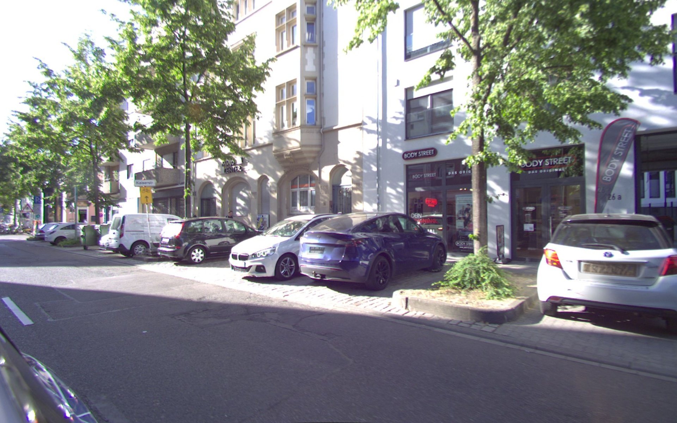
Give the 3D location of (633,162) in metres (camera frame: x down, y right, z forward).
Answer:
(-1.19, 7.76, 9.08)

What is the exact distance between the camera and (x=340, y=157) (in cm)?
1558

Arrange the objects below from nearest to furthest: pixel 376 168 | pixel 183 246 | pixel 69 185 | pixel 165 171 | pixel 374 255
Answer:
pixel 374 255 < pixel 183 246 < pixel 376 168 < pixel 165 171 < pixel 69 185

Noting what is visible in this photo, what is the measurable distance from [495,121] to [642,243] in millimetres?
3068

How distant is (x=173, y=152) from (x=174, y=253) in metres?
17.6

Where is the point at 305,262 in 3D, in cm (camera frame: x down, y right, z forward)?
(106, -58, 736)

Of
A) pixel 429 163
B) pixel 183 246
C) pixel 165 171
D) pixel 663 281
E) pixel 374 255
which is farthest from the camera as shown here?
pixel 165 171

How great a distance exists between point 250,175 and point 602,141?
15.9 m

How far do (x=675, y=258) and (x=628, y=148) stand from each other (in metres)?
6.28

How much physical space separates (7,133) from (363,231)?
34416 mm

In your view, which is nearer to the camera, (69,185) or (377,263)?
(377,263)

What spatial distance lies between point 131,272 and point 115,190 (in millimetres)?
27584

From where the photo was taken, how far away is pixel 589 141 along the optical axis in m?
9.68

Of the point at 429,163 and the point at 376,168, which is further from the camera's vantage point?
the point at 376,168

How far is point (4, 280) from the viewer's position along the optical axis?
9163mm

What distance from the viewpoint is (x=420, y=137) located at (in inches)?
524

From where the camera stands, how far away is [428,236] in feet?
29.6

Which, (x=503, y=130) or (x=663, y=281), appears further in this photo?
(x=503, y=130)

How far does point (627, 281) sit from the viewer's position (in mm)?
4411

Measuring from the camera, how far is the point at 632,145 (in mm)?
8978

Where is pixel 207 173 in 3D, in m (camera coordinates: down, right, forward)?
(-2.35, -8.32, 23.27)

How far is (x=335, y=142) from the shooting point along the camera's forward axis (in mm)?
15812

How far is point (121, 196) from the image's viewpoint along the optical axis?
111ft
